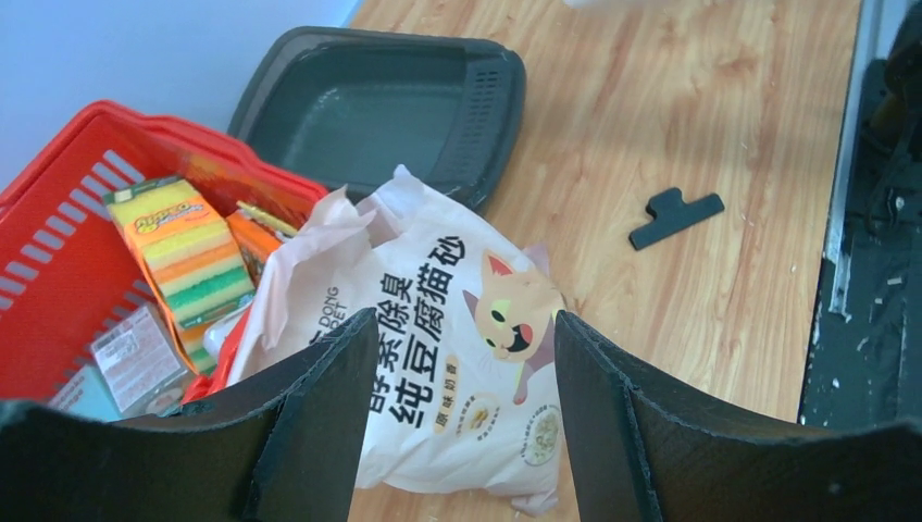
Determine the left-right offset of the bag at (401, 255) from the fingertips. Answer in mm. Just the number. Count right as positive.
-49

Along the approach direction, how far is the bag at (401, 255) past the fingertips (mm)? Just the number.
144

